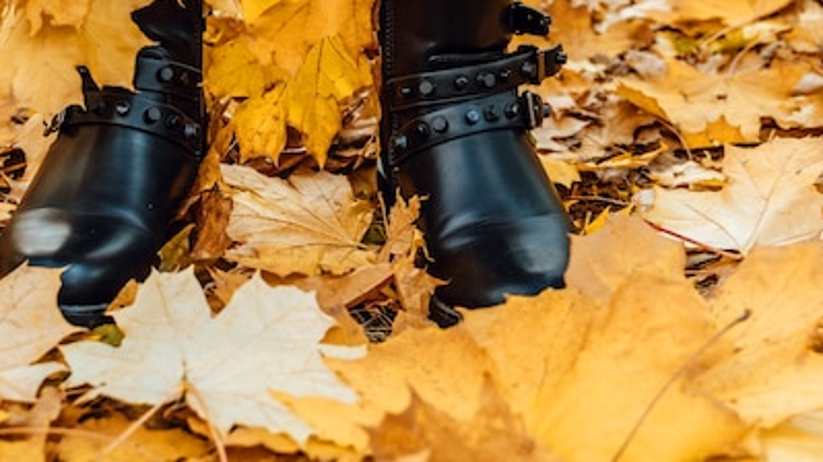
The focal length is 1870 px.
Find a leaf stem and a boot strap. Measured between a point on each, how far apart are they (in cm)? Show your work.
Leaf stem: pixel (694, 242), depth ≈ 104.7 cm
Boot strap: pixel (467, 102), depth ≈ 104.7 cm
Gap in the image plane ≈ 14.9 cm
Depth gap = 104.7 - 104.7 = 0.0 cm
Total distance = √(gap in the image plane² + depth gap²) = √(14.9² + 0.0²) = 14.9 cm
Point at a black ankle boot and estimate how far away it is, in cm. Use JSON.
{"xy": [116, 166], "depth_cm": 103.9}
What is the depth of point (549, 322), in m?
0.863
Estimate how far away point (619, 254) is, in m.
0.926
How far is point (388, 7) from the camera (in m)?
1.067
